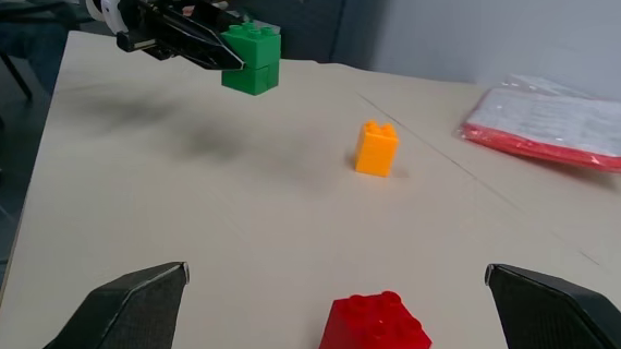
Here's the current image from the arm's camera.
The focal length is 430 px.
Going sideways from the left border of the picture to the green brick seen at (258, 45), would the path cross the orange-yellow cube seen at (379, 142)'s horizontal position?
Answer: no
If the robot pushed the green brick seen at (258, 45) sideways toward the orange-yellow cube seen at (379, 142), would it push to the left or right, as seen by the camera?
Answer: right
